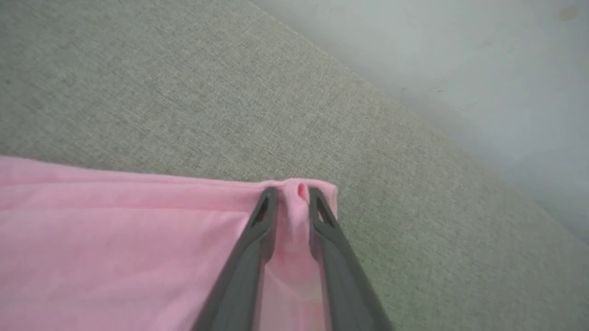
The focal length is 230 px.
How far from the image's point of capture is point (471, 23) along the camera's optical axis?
0.548 ft

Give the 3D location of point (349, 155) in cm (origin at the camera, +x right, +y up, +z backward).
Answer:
(3.4, 0.6, -13.8)

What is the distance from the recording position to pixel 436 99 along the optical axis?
0.246 meters

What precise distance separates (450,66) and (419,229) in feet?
0.547

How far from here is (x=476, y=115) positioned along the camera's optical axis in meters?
0.237

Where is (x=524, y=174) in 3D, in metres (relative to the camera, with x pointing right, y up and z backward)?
(0.289, -0.013, -0.270)

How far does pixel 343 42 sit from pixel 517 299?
10.20 inches

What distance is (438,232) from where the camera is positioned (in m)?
0.133

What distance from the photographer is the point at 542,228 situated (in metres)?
0.163

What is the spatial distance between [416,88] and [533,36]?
102 millimetres

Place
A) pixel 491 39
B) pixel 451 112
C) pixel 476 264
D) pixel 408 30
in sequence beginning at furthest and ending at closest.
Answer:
1. pixel 451 112
2. pixel 408 30
3. pixel 491 39
4. pixel 476 264

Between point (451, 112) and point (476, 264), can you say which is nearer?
point (476, 264)

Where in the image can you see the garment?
[115, 239]

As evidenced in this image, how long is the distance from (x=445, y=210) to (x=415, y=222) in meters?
0.027

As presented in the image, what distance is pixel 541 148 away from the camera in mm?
227

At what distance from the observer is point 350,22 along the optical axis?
220 millimetres

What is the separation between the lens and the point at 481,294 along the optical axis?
0.413 ft

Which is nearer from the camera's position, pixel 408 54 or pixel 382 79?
pixel 408 54
